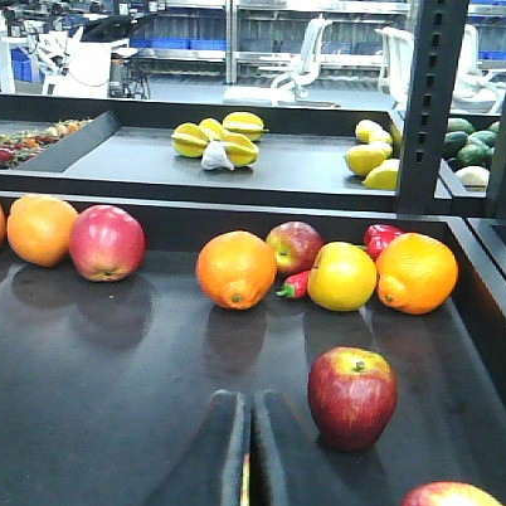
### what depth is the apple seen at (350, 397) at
49.3 centimeters.

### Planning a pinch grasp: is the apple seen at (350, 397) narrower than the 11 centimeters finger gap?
Yep.

